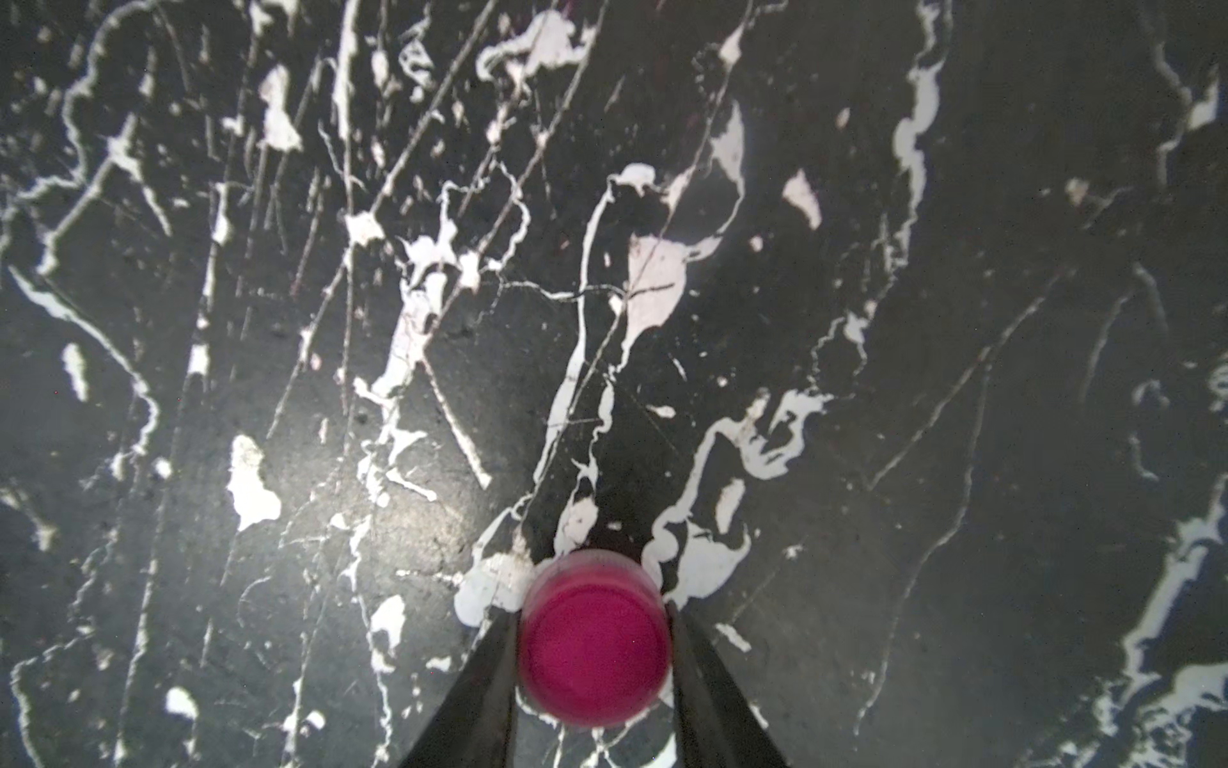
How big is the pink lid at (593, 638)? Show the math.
True span ≈ 3.0 cm
Endpoints: (520, 638), (669, 638)
Apparent span = 669 − 520 = 149 px
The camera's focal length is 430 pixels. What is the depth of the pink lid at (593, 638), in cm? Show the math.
Depth = focal length × true span ÷ apparent span = 430 × 3.0 ÷ 149 = 8.7 cm
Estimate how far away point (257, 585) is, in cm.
9.7
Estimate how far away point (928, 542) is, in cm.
10.2
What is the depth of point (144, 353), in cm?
8.9
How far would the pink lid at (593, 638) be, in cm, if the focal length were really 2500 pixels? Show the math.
Depth = focal length × true span ÷ apparent span = 2500 × 3.0 ÷ 149 = 50.3 cm
